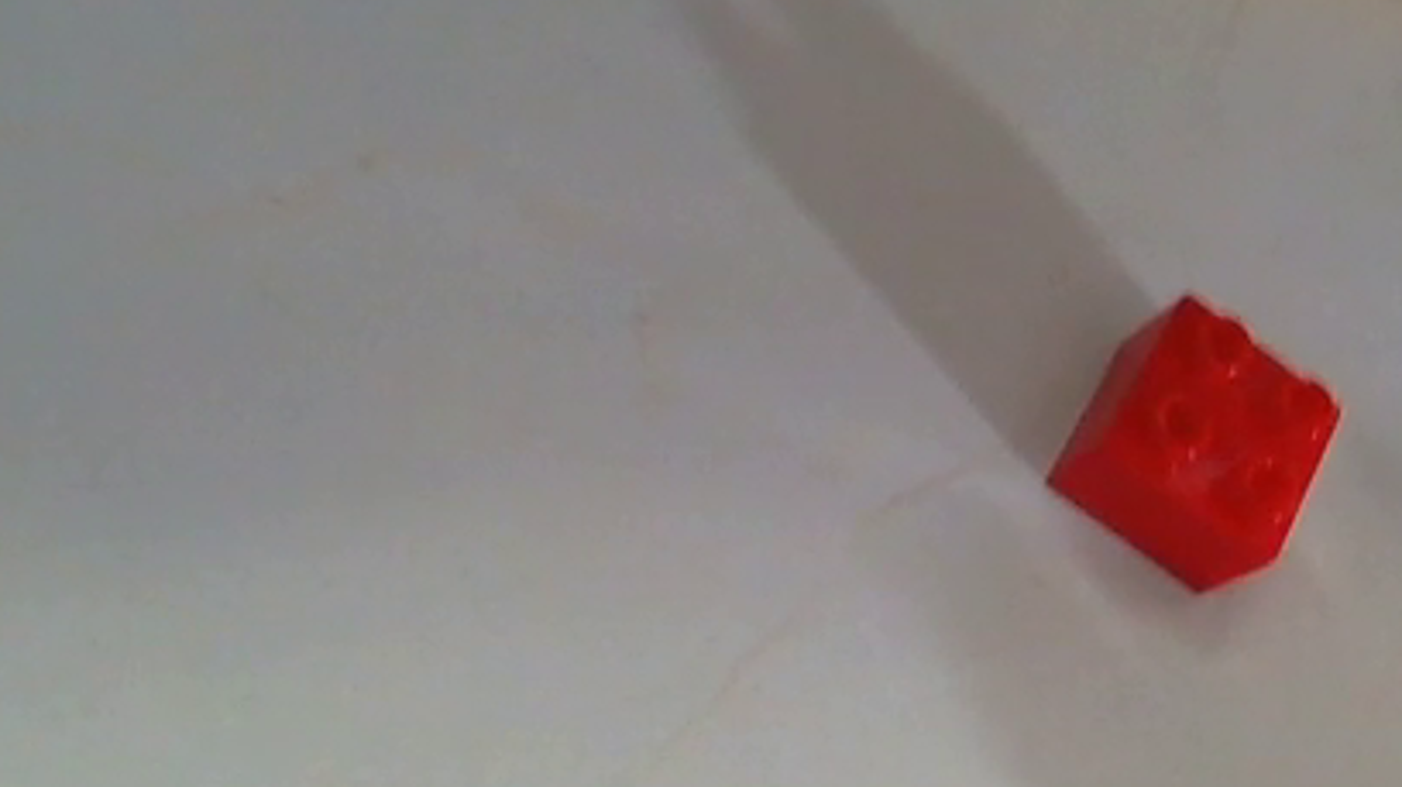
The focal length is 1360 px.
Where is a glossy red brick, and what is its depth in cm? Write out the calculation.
Location: (1194, 451)
Edge pixels: (1132, 545), (1268, 355)
Size in pixels = √((1268 - 1132)² + (545 - 355)²) = 234 px
Real size ≈ 3.5 cm
Distance = focal length · real size / size in pixels = 1360 · 3.5 / 234 = 20.3 cm
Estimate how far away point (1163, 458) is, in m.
0.194
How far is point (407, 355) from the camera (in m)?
0.182
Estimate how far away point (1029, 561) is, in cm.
20.5
